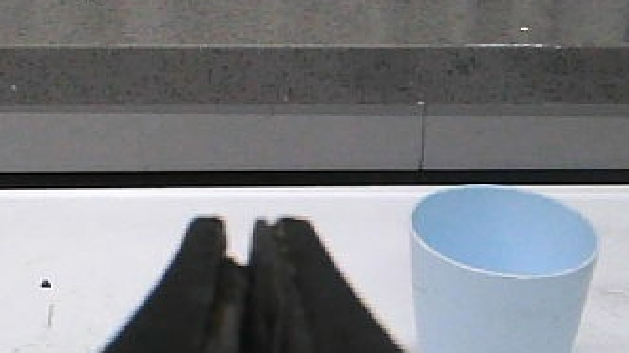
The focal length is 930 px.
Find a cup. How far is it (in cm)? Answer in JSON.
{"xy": [506, 257], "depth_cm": 42.1}
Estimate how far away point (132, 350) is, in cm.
8.7
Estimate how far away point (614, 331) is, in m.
0.458
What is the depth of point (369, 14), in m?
0.638
